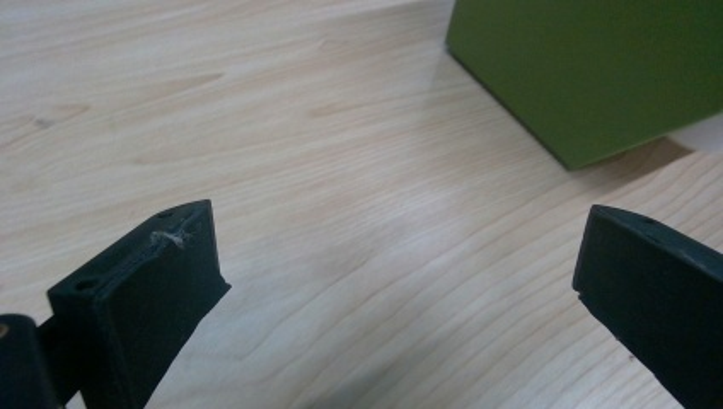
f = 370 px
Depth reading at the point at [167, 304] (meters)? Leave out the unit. 0.071
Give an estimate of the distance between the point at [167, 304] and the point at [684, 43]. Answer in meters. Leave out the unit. 0.177
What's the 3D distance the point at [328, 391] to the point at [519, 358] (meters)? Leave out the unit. 0.071
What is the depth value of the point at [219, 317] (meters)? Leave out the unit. 0.140
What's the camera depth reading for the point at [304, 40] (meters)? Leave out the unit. 0.244
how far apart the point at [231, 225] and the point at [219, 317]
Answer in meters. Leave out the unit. 0.041
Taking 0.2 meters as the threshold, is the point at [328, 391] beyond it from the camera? No
